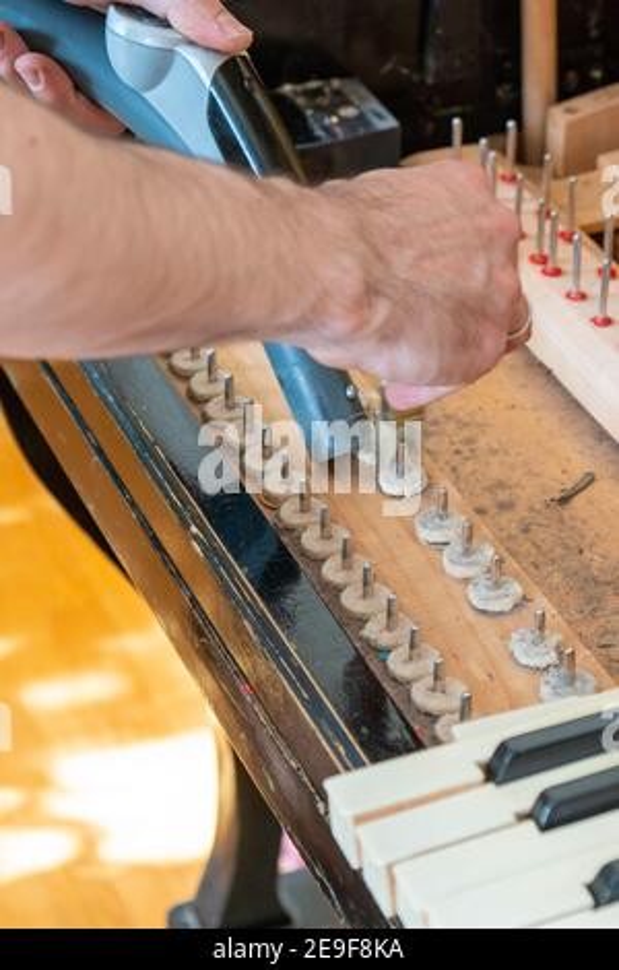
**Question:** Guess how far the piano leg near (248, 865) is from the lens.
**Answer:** 3.163 meters

